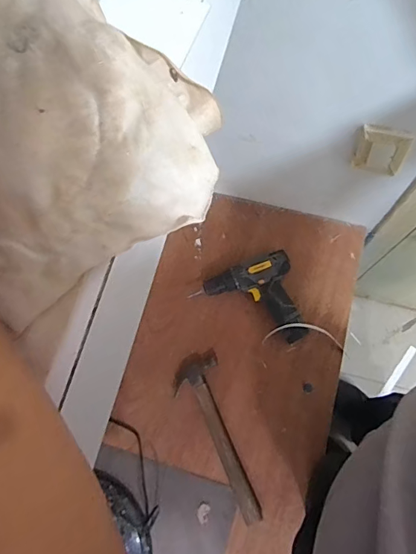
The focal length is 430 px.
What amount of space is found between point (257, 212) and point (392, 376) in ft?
3.675

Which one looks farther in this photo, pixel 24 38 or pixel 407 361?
pixel 407 361

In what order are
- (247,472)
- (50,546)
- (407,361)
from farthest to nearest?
1. (407,361)
2. (247,472)
3. (50,546)

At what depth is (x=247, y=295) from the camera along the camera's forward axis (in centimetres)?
92.0

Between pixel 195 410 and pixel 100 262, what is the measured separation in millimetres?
786

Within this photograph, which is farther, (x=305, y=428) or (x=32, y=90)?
(x=305, y=428)

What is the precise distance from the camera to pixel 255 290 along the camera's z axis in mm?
912

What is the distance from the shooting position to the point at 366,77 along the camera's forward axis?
0.468 metres

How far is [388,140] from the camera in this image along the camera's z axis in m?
0.560

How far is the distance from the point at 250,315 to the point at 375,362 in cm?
102.9

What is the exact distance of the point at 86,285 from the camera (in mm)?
189

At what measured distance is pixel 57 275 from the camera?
0.189m

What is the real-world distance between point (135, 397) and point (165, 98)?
827mm

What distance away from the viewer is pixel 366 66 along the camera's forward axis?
45.0 cm

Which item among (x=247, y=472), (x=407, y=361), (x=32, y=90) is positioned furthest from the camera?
(x=407, y=361)

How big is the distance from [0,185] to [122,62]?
7.6 centimetres

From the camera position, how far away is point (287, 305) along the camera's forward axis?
89.9 centimetres

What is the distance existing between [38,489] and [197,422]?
0.828 meters

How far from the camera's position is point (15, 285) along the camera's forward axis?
0.630ft

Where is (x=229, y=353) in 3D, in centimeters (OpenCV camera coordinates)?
(4.9, 15.7, 92.6)

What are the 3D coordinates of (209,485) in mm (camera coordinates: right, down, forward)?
(9, 407, 904)

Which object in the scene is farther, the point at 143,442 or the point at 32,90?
the point at 143,442

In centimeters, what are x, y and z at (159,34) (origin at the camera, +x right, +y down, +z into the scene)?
(-2.5, -12.3, 20.9)
